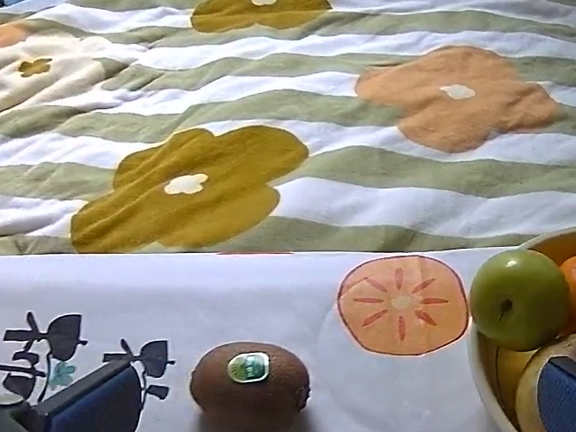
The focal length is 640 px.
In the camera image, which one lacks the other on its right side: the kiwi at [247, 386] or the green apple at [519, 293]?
The green apple.
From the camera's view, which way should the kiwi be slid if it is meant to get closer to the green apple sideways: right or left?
Right.
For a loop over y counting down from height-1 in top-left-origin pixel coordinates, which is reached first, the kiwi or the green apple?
The kiwi.
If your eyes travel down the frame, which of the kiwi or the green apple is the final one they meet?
The kiwi.
